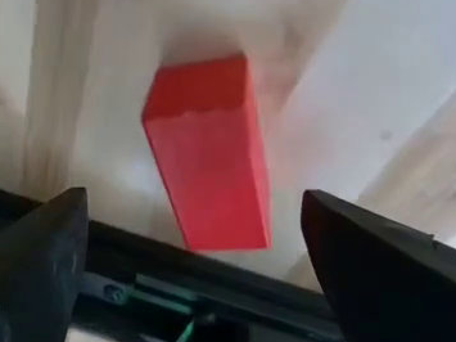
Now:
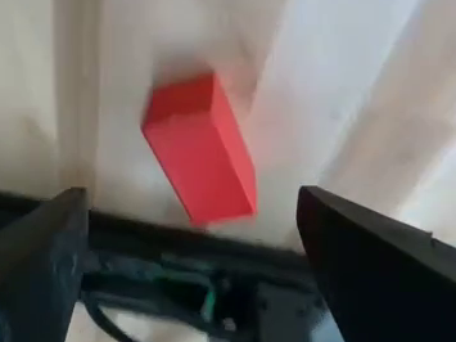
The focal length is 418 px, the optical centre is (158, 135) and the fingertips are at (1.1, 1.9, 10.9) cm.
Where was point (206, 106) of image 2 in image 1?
[229, 97]
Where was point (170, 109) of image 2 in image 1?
[181, 96]
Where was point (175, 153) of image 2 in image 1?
[182, 157]
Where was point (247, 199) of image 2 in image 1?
[262, 224]
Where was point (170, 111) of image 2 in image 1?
[181, 98]
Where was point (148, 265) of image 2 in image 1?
[118, 285]
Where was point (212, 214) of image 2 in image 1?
[216, 238]
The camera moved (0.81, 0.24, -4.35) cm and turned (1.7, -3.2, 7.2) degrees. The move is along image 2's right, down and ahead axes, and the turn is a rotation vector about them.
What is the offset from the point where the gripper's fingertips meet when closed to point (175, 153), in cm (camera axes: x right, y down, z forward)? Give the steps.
Match in image 1: (182, 157)
Lens distortion: small
Without the rotation = (182, 157) rotated by (-1.7, 3.2, -7.2) degrees = (209, 165)
Shift in x = 209 - 175 = 34 px
Pixels from centre = 209 - 158 = 51 px
Depth = (focal length · move right - pixels from centre · move ahead) / shift = (418 · 0.81 - 51 · (-4.35)) / 34 = (338.58 - (-221.85)) / 34 = 560.43 / 34 = 16.5 cm
Right of the camera = (x - centre x) · depth / focal length = (175 - 158) · 16.5 / 418 = 0.7 cm
Down from the camera = (y - centre y) · depth / focal length = (153 - 135) · 16.5 / 418 = 0.7 cm
Offset = (right, down, depth) - fingertips = (0.7, 0.7, 16.5) - (1.1, 1.9, 10.9) = (-0.4, -1.2, 5.6) cm
Between the fingers? no
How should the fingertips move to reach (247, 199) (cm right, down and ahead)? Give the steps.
Match in image 1: (262, 224)
Lens distortion: small
Without the rotation = (262, 224) rotated by (-1.7, 3.2, -7.2) degrees = (299, 223)
Shift in x = 299 - 247 = 52 px
Pixels from centre = 299 - 158 = 141 px
Depth = (focal length · move right - pixels from centre · move ahead) / shift = (418 · 0.81 - 141 · (-4.35)) / 52 = (338.58 - (-613.35)) / 52 = 951.93 / 52 = 18.3 cm
Right of the camera = (x - centre x) · depth / focal length = (247 - 158) · 18.3 / 418 = 3.9 cm
Down from the camera = (y - centre y) · depth / focal length = (199 - 135) · 18.3 / 418 = 2.8 cm
Offset = (right, down, depth) - fingertips = (3.9, 2.8, 18.3) - (1.1, 1.9, 10.9) = (2.8, 0.9, 7.4) cm
Between the fingers? no
